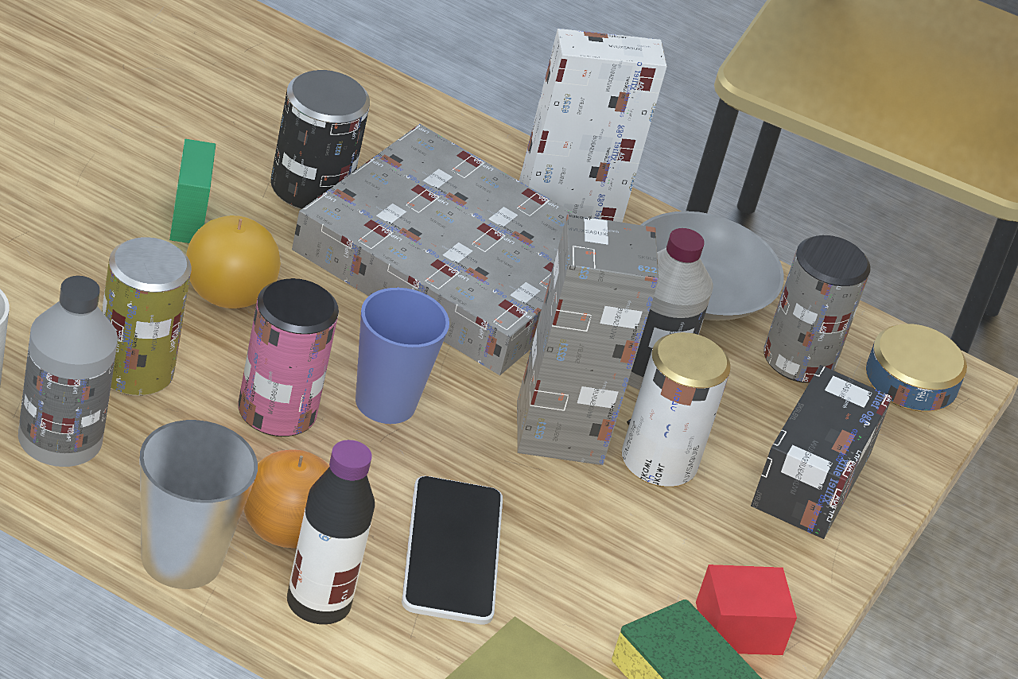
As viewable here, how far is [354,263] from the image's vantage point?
8.494 feet

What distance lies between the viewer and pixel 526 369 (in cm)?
250.7

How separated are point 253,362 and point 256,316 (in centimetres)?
4.3

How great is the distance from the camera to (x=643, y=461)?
8.118 ft

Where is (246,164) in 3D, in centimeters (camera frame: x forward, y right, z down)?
(270.4, -23.8, -15.9)

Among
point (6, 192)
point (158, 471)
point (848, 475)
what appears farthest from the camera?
point (6, 192)

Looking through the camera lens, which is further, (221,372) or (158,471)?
(221,372)

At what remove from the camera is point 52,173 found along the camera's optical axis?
264.0cm

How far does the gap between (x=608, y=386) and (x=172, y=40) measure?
64.2 centimetres

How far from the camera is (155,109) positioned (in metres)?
2.738

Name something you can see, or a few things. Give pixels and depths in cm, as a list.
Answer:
- cup (397, 351): 241.6 cm
- phone (452, 550): 237.4 cm

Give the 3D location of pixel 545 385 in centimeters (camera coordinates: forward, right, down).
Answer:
(243.5, 3.0, 3.7)

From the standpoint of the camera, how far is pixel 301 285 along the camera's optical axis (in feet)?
7.883

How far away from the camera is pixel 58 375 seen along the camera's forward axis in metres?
2.307

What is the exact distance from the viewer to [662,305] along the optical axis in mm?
2515

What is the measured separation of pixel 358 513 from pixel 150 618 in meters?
1.326

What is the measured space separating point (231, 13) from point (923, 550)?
1397 mm

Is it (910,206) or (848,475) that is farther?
(910,206)
